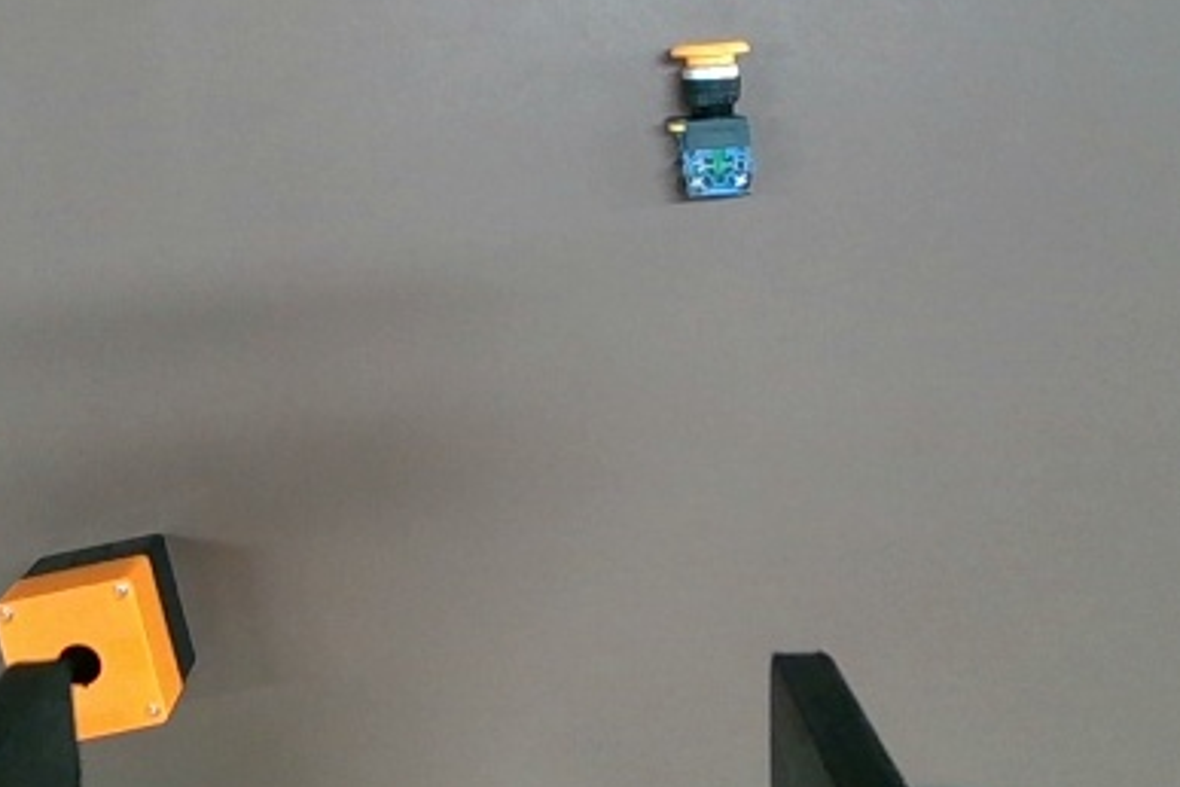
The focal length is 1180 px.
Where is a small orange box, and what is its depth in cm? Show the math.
Pixel: (99, 602)
Edge pixels: (9, 664), (181, 621)
Span in the image = sqrt((181 - 9)^2 + (664 - 621)^2) = 177 px
Real span: about 8.5 cm
Distance = focal length * real span / span in the image = 1180 * 8.5 / 177 = 56.7 cm
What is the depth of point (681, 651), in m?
0.65
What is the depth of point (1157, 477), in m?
0.64
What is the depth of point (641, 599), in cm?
64.9
